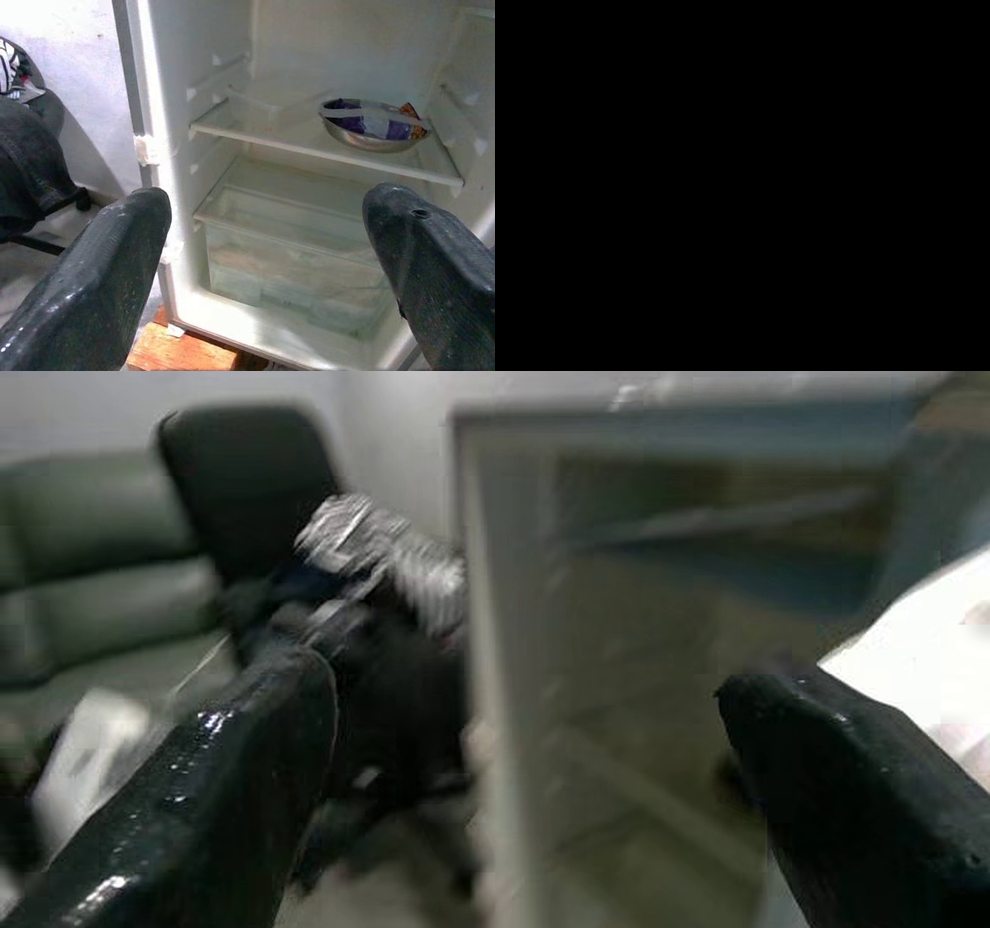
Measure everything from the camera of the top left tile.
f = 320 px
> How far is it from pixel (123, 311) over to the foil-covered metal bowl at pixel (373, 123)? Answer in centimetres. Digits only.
44.1
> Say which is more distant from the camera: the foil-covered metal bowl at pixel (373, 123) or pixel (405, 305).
foil-covered metal bowl at pixel (373, 123)
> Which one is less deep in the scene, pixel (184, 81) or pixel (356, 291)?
pixel (184, 81)
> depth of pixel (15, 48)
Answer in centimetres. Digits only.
84.7
